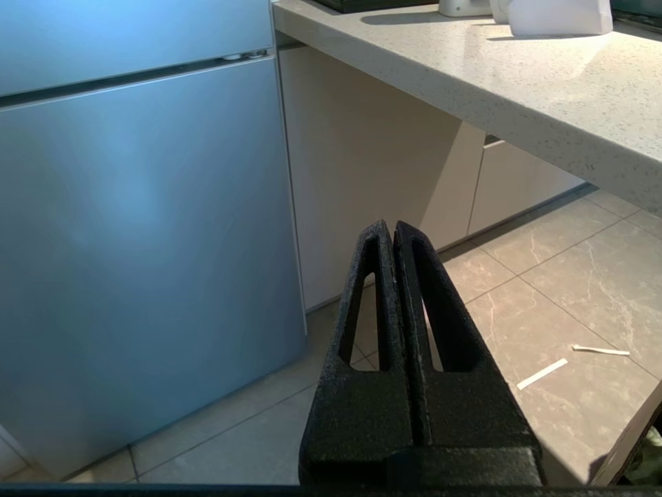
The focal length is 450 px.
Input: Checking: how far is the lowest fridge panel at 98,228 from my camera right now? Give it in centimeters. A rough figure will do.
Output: 72 centimeters.
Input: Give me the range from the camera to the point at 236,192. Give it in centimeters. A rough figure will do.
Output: 81 centimeters.
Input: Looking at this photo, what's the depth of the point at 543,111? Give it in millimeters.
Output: 386 millimeters.
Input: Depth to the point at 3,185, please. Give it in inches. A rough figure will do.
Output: 24 inches.
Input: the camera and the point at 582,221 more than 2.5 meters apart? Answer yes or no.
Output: No.
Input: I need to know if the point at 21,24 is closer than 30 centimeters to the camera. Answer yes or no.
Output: No.
